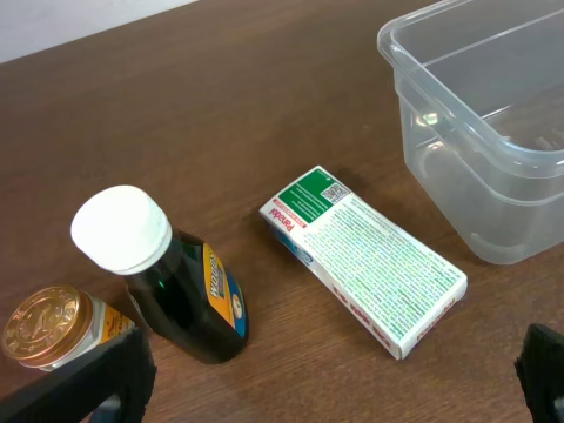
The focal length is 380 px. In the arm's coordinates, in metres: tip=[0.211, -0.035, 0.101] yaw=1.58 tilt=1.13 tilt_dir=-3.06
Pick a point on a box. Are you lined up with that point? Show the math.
Box: at (394, 282)
Where the gripper would land if lowered vertically: below the image
Gap right in the image ≈ 0.016 m
Gap up in the image ≈ 0.062 m
Image right, in the arm's axes = (cos(yaw), sin(yaw)) = (cos(1.58), sin(1.58)) = (-0.009, 1.000)
Image up, in the arm's axes = (-sin(yaw), cos(yaw)) = (-1.000, -0.009)
Move = gap right × image right + gap up × image up = 0.016 × (-0.009, 1.000) + 0.062 × (-1.000, -0.009) = (-0.062, 0.015) m
New position = tip + move = (0.211, -0.035) + (-0.062, 0.015) = (0.149, -0.020) m
Distance to move = √((-0.062)² + 0.015²) = 0.064 m
Lined up (within 0.02 m)? 0.064 ≥ 0.02, so no
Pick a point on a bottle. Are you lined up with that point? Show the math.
Bottle: at (186, 293)
Where the gripper would land if lowered vertically: below the image
Gap right in the image ≈ -0.074 m
Gap up in the image ≈ 0.042 m
Image right, in the arm's axes = (cos(yaw), sin(yaw)) = (cos(1.58), sin(1.58)) = (-0.009, 1.000)
Image up, in the arm's axes = (-sin(yaw), cos(yaw)) = (-1.000, -0.009)
Move = gap right × image right + gap up × image up = -0.074 × (-0.009, 1.000) + 0.042 × (-1.000, -0.009) = (-0.041, -0.074) m
New position = tip + move = (0.211, -0.035) + (-0.041, -0.074) = (0.170, -0.109) m
Distance to move = √((-0.041)² + (-0.074)²) = 0.085 m
Lined up (within 0.02 m)? 0.085 ≥ 0.02, so no
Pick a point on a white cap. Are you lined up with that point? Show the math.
White cap: at (120, 222)
Where the gripper would land if lowered vertically: below the image
Gap right in the image ≈ -0.081 m
Gap up in the image ≈ 0.050 m
Image right, in the arm's axes = (cos(yaw), sin(yaw)) = (cos(1.58), sin(1.58)) = (-0.009, 1.000)
Image up, in the arm's axes = (-sin(yaw), cos(yaw)) = (-1.000, -0.009)
Move = gap right × image right + gap up × image up = -0.081 × (-0.009, 1.000) + 0.050 × (-1.000, -0.009) = (-0.049, -0.081) m
New position = tip + move = (0.211, -0.035) + (-0.049, -0.081) = (0.162, -0.116) m
Distance to move = √((-0.049)² + (-0.081)²) = 0.095 m
Lined up (within 0.02 m)? 0.095 ≥ 0.02, so no
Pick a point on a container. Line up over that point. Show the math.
Container: at (558, 109)
Where the gripper would land if lowered vertically: below the image
Gap right in the image ≈ 0.154 m
Gap up in the image ≈ 0.212 m
Image right, in the arm's axes = (cos(yaw), sin(yaw)) = (cos(1.58), sin(1.58)) = (-0.009, 1.000)
Image up, in the arm's axes = (-sin(yaw), cos(yaw)) = (-1.000, -0.009)
Move = gap right × image right + gap up × image up = 0.154 × (-0.009, 1.000) + 0.212 × (-1.000, -0.009) = (-0.213, 0.152) m
New position = tip + move = (0.211, -0.035) + (-0.213, 0.152) = (-0.002, 0.117) m
Distance to move = √((-0.213)² + 0.152²) = 0.262 m
Lined up before the move (within 0.02 m)? 0.262 ≥ 0.02, so no
